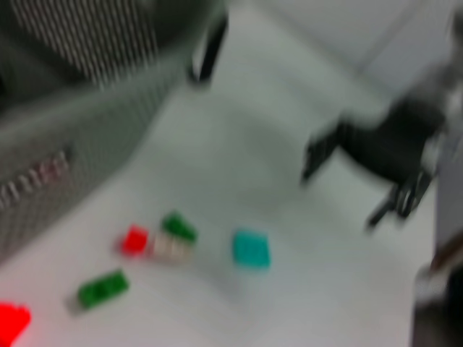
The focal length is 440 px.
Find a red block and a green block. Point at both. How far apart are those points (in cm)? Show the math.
Red block: at (135, 241), depth ~ 34.7 cm
Green block: at (110, 285), depth ~ 31.4 cm
Difference in the image plane ~ 2.8 cm
Depth difference = 34.7 - 31.4 = 3.3 cm
Total distance = sqrt(difference in the image plane**2 + depth difference**2) = sqrt(2.8**2 + 3.3**2) = 4.3 cm
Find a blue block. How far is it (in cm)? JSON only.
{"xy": [251, 252], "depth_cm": 39.9}
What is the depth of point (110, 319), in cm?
30.8
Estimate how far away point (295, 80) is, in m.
0.726
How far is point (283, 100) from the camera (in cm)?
65.8
